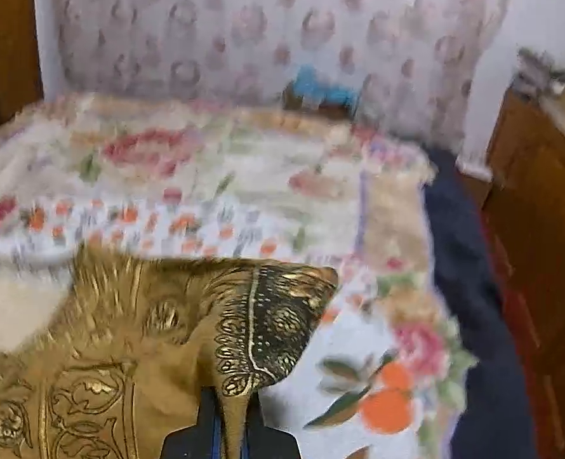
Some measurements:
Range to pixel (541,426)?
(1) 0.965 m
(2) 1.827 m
1
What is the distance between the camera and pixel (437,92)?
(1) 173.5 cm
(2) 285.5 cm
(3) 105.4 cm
1
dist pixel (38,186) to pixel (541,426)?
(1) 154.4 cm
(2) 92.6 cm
1
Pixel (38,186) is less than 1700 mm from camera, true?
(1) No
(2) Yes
2
